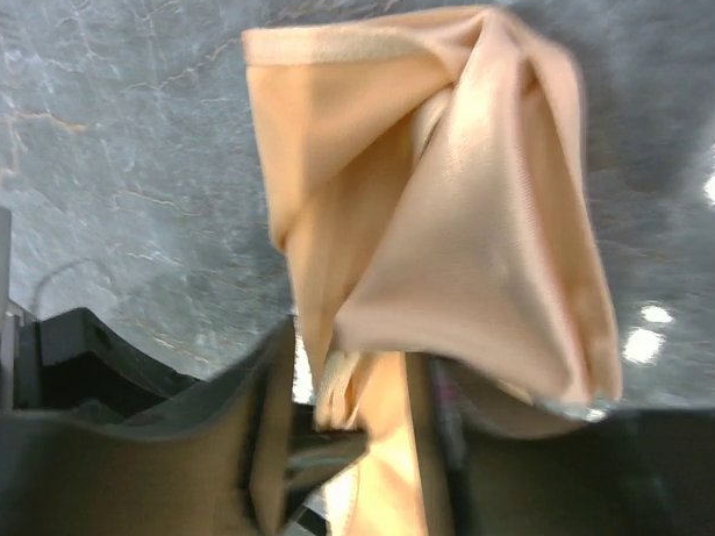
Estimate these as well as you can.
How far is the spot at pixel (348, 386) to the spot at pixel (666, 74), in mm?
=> 133 mm
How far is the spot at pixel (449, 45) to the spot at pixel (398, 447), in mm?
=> 145 mm
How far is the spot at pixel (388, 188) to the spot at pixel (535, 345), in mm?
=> 58 mm
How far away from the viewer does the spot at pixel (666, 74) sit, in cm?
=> 9.6 cm
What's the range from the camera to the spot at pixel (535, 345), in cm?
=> 11.5 cm
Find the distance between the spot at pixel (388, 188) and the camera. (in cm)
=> 13.0 cm
